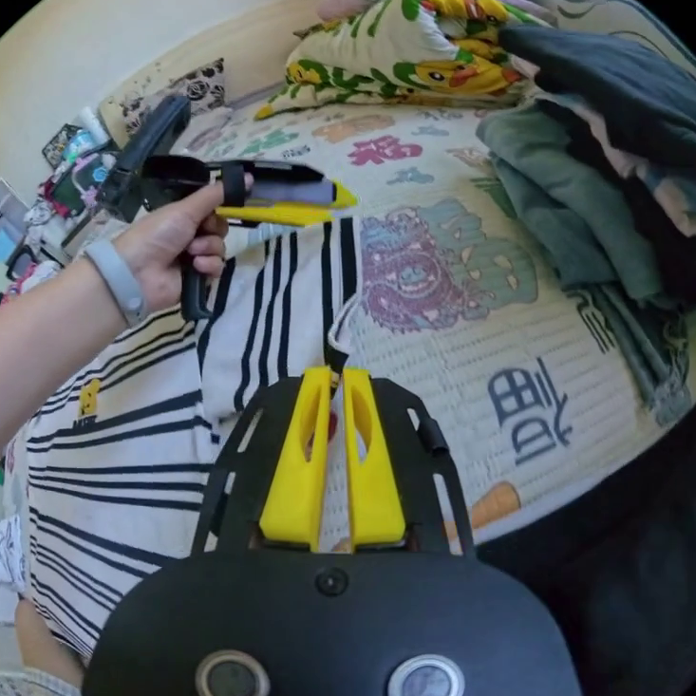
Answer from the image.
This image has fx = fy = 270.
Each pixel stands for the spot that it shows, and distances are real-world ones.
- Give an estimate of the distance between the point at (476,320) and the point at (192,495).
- roughly 24 cm
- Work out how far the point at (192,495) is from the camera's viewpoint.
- roughly 15 cm
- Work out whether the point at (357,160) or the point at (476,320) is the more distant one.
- the point at (357,160)
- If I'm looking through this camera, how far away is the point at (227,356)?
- roughly 20 cm
